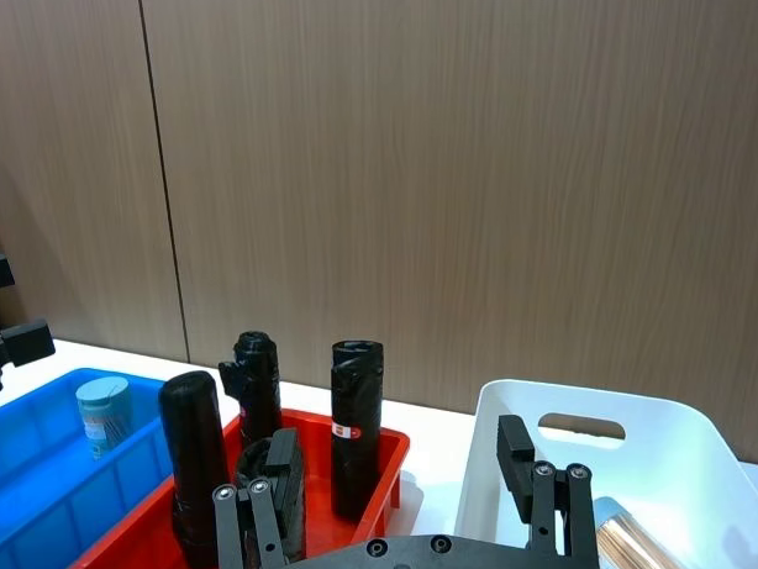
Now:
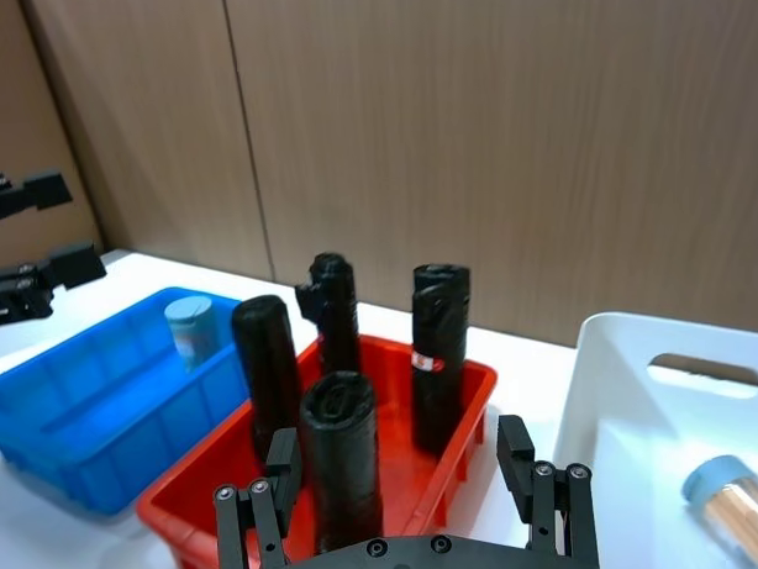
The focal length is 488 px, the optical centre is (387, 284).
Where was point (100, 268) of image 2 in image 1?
[51, 347]
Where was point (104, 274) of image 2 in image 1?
[52, 353]
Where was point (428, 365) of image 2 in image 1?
[347, 434]
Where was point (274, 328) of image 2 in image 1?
[203, 403]
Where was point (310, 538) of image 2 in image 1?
out of view
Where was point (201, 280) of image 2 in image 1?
[112, 362]
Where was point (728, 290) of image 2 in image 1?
[597, 357]
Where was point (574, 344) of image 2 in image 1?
[473, 411]
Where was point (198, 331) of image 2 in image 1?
[112, 412]
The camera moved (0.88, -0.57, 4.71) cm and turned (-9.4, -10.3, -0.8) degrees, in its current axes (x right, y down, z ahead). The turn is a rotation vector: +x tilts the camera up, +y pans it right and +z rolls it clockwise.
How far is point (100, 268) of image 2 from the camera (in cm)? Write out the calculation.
Match in image 1: (51, 347)
Lens distortion: small
Without the rotation = (51, 347) rotated by (9.4, 10.3, 0.8) degrees = (169, 261)
Disparity in x = 169 - 100 = 69 px
Pixels from centre = 169 - 387 = -218 px
Depth = (focal length × move right - pixels from centre × move ahead) / disparity = (488 × 0.88 - (-218) × 4.71) / 69 = (429.44 - (-1026.78)) / 69 = 1456.22 / 69 = 21.1 cm
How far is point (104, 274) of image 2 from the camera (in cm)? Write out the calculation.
Match in image 1: (52, 353)
Lens distortion: small
Without the rotation = (52, 353) rotated by (9.4, 10.3, 0.8) degrees = (170, 266)
Disparity in x = 170 - 104 = 66 px
Pixels from centre = 170 - 387 = -217 px
Depth = (focal length × move right - pixels from centre × move ahead) / disparity = (488 × 0.88 - (-217) × 4.71) / 66 = (429.44 - (-1022.07)) / 66 = 1451.51 / 66 = 22.0 cm
